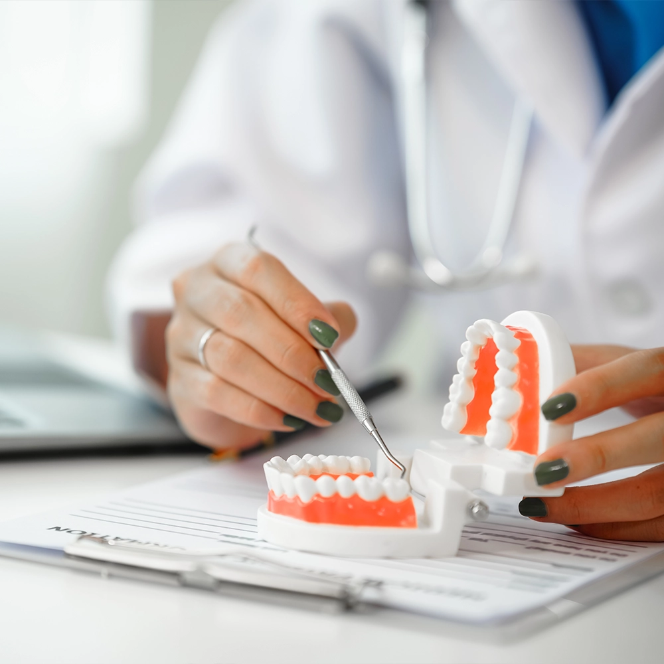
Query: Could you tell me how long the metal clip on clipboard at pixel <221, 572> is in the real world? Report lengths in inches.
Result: 4.6
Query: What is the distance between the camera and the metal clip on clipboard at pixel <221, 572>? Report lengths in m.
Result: 0.422
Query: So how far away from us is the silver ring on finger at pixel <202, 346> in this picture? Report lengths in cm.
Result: 59.6
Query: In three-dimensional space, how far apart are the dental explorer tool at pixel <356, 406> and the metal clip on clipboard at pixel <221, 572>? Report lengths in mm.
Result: 108
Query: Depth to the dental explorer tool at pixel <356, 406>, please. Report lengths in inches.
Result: 19.7
